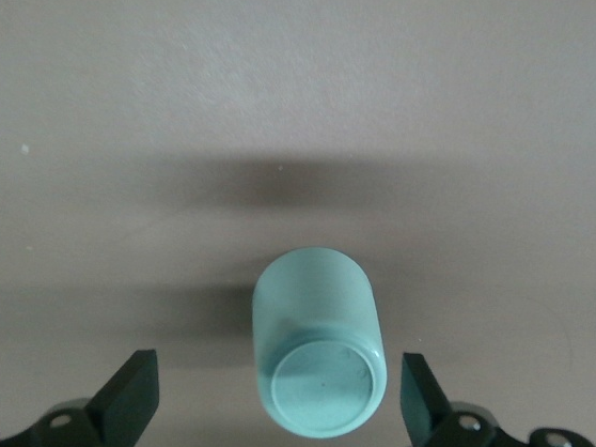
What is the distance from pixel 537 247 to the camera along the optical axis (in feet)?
0.82

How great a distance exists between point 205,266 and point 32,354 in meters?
0.12

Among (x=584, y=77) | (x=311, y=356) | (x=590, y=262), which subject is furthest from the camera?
(x=590, y=262)

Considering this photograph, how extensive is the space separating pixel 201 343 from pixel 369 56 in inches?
7.76

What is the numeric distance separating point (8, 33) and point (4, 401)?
0.715 ft

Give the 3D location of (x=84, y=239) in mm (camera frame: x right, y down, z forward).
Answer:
(-124, 9, 244)

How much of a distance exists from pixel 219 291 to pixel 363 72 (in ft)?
0.50

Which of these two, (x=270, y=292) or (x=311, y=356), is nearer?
(x=311, y=356)

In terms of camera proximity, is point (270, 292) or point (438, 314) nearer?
point (270, 292)

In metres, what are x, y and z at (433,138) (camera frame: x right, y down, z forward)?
(0.078, -0.049, 0.235)

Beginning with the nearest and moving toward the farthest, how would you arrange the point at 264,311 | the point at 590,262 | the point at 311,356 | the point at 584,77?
the point at 311,356, the point at 264,311, the point at 584,77, the point at 590,262

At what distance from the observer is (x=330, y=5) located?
0.717 ft

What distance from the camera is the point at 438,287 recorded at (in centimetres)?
25.5

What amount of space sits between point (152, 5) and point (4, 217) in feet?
0.48

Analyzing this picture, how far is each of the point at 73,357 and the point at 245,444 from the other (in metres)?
0.12

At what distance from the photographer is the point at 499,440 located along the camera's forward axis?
0.10 meters

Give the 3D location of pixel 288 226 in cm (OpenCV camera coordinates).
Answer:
(-0.5, 0.1, 24.5)

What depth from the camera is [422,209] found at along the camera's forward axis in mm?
244

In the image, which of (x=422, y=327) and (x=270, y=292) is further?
(x=422, y=327)

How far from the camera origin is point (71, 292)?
0.821 ft

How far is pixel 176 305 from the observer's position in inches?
9.98

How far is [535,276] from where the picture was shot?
25.4 cm

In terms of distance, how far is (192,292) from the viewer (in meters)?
0.25
